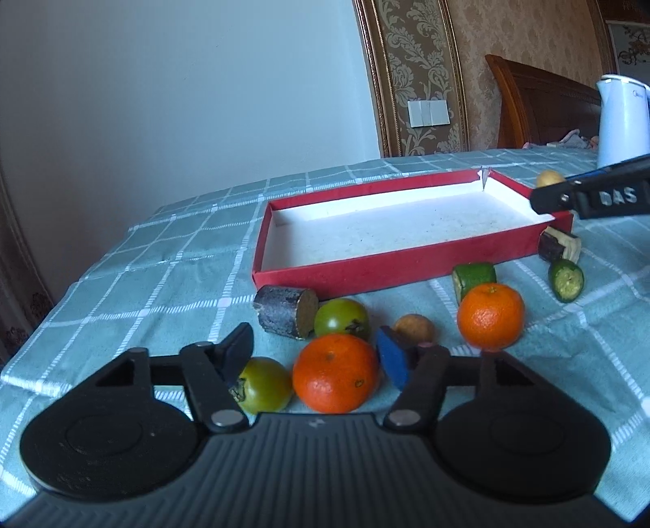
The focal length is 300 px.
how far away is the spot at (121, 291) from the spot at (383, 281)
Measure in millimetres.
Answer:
298 millimetres.
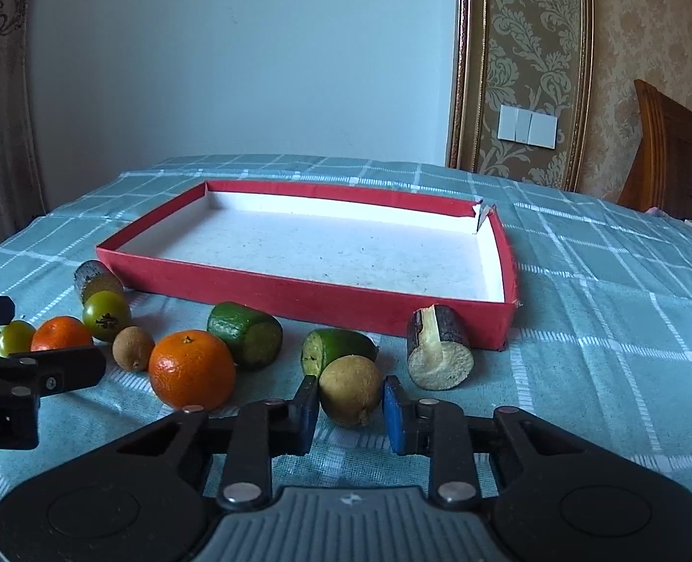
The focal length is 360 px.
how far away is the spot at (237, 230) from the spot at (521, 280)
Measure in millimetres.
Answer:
271 millimetres.
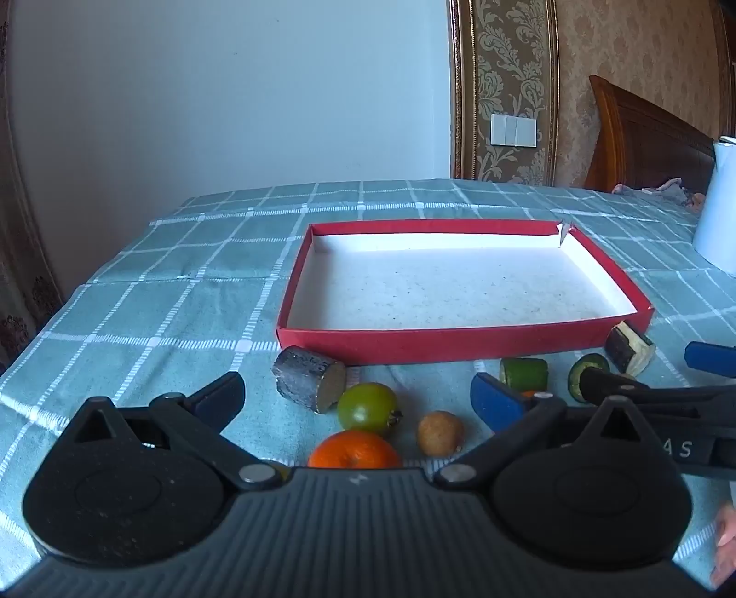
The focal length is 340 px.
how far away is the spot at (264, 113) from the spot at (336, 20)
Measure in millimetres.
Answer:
311 millimetres.
